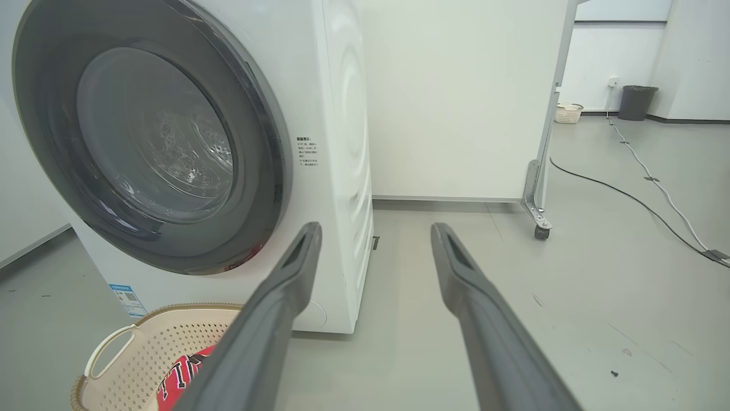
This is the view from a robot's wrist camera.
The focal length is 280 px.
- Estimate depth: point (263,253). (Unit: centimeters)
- About 55.3 centimeters
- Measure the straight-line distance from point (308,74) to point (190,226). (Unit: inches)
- About 13.8 inches
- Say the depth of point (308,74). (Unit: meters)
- About 0.383 meters
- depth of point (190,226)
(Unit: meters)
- About 0.517 meters
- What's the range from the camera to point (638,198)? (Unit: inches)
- About 45.1 inches
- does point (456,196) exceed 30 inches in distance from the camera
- Yep
